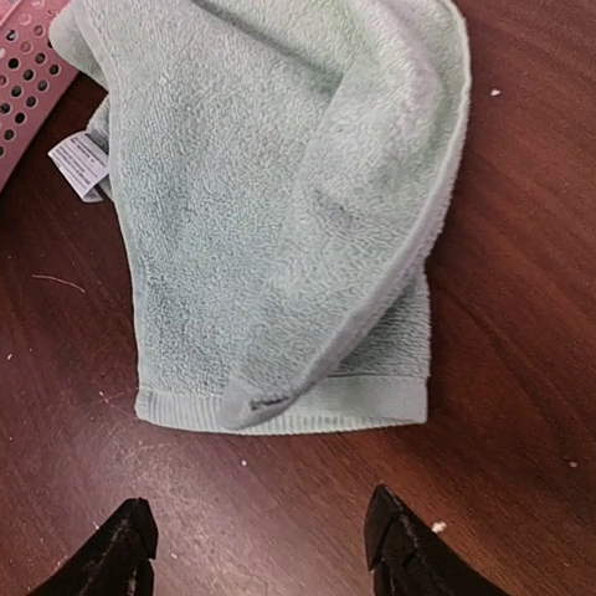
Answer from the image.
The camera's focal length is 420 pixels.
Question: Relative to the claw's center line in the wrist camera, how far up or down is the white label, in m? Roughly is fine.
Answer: 0.07 up

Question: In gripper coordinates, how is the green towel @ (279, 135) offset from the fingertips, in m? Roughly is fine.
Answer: 0.01 right, 0.08 up, 0.12 forward

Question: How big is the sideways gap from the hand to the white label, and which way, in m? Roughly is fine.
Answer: 0.08 left

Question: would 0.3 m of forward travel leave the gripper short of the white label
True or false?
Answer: False.

